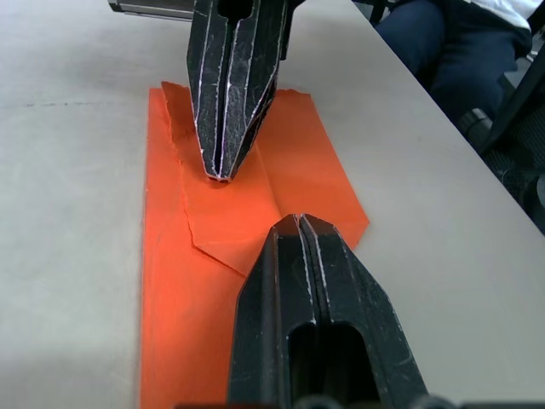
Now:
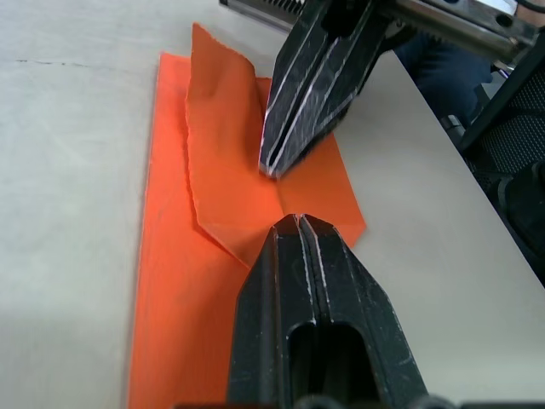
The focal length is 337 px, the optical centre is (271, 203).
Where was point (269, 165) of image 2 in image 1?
moved
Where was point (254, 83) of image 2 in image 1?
hidden
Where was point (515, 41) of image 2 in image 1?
moved
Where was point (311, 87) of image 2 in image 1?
moved
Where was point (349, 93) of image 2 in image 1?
moved
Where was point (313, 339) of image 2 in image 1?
on the gripper
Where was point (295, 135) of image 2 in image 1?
moved
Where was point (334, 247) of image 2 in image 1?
on the gripper
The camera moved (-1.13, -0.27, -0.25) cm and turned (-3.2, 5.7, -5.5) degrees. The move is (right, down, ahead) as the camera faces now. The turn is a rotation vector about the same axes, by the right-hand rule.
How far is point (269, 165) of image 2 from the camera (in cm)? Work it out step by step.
In image 1: it moved, so can't triangulate
Depth by eye: about 10.7 cm
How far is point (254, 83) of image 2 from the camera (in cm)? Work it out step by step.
In image 1: hidden, so can't triangulate
Depth by eye: about 13.1 cm
